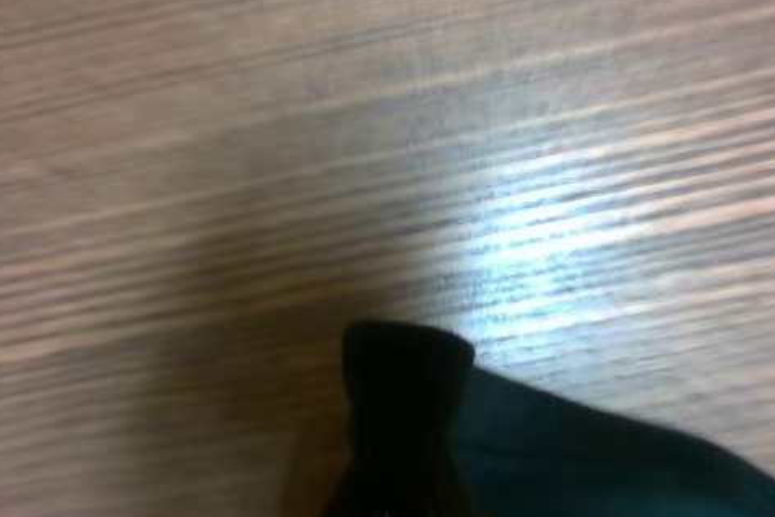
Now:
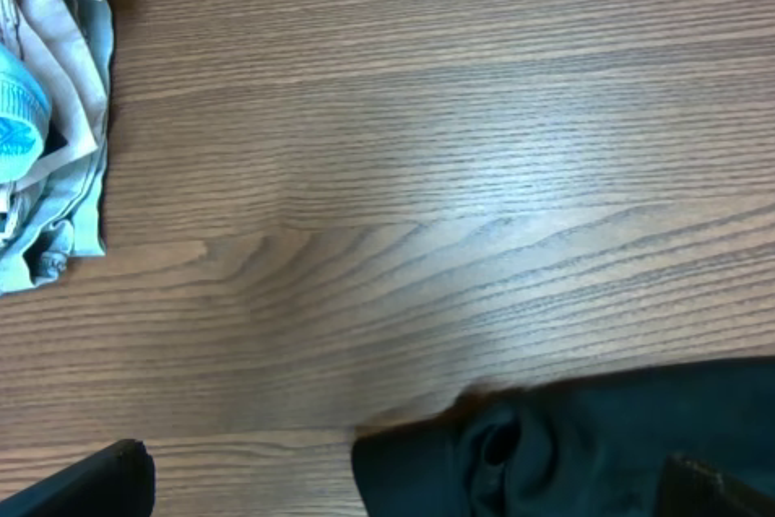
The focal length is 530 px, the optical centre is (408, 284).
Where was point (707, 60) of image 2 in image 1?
out of view
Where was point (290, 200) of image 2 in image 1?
out of view
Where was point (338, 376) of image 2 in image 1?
out of view
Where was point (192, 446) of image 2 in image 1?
out of view
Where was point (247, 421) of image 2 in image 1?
out of view
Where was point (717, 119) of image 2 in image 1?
out of view
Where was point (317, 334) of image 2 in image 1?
out of view
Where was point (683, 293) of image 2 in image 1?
out of view
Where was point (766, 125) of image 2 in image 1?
out of view
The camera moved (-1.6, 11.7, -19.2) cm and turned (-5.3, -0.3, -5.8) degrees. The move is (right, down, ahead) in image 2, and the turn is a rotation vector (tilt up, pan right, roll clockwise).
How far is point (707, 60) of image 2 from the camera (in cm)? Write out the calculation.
In image 1: out of view, so can't triangulate
Estimated depth ≈ 31.1 cm
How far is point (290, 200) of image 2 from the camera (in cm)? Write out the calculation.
In image 1: out of view, so can't triangulate
Estimated depth ≈ 32.1 cm
